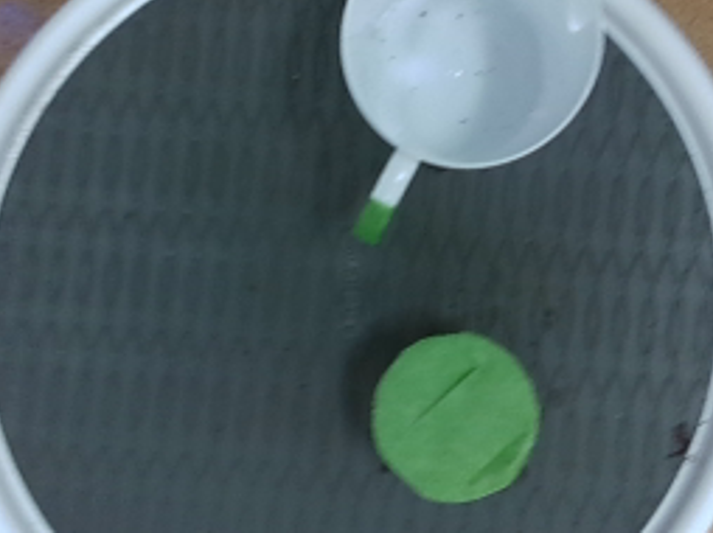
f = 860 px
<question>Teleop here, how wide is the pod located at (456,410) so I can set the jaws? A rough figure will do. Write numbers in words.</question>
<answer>five centimetres</answer>
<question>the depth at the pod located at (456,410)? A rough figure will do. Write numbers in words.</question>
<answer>twenty-eight centimetres</answer>
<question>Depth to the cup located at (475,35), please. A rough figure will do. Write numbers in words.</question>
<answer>thirty-one centimetres</answer>
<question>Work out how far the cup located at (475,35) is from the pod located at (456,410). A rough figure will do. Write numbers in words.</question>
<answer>thirteen centimetres</answer>
